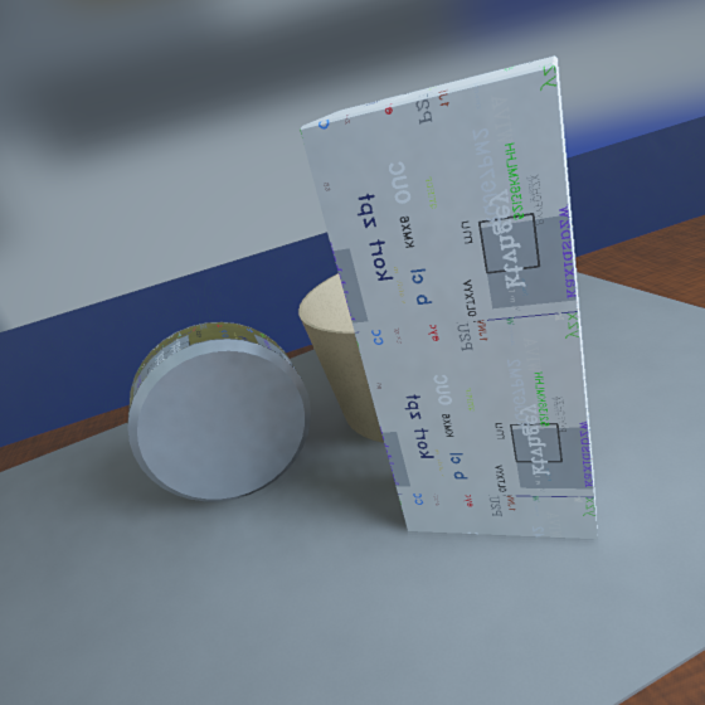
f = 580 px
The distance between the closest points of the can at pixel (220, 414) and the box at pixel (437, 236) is 54 mm.
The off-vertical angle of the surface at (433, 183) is 0°.
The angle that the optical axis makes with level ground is 25°.
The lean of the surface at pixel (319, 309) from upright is 6°.
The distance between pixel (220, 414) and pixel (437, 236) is 142 mm.
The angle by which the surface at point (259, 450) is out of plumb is 0°.
